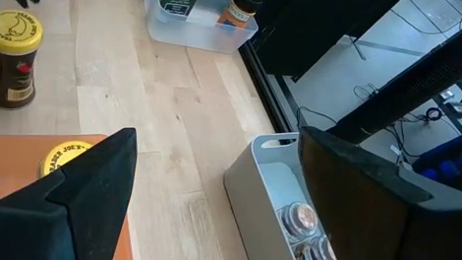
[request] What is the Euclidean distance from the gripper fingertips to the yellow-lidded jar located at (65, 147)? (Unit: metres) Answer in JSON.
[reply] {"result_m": 0.17}
